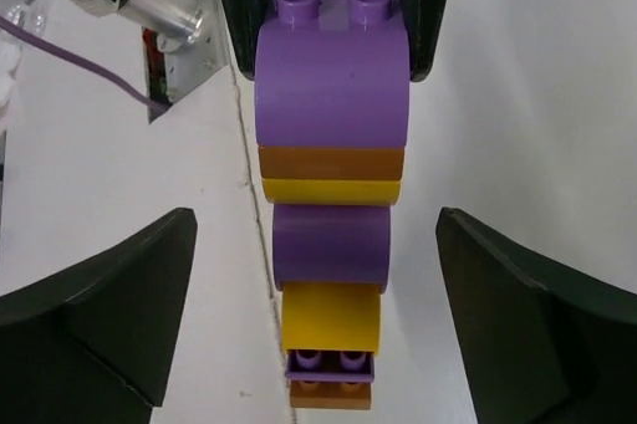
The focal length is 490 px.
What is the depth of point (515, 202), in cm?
28.5
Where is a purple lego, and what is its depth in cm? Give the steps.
Pixel: (355, 368)
Edge pixels: (288, 365), (374, 368)
Size in pixels = √((374 − 288)² + (368 − 365)²) = 86 px
Actual size ≈ 2.8 cm
Distance from the camera = focal length × actual size ÷ size in pixels = 490 × 2.8 ÷ 86 = 16.0 cm
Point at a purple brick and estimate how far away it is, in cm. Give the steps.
Pixel: (324, 244)
Edge pixels: (272, 247), (389, 249)
Size in pixels = √((389 − 272)² + (249 − 247)²) = 117 px
Actual size ≈ 3.0 cm
Distance from the camera = focal length × actual size ÷ size in pixels = 490 × 3.0 ÷ 117 = 12.6 cm
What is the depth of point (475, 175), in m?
0.303
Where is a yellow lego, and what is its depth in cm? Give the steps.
Pixel: (327, 316)
Edge pixels: (283, 315), (380, 319)
Size in pixels = √((380 − 283)² + (319 − 315)²) = 97 px
Actual size ≈ 2.9 cm
Distance from the camera = focal length × actual size ÷ size in pixels = 490 × 2.9 ÷ 97 = 14.6 cm
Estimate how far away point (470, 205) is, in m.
0.300
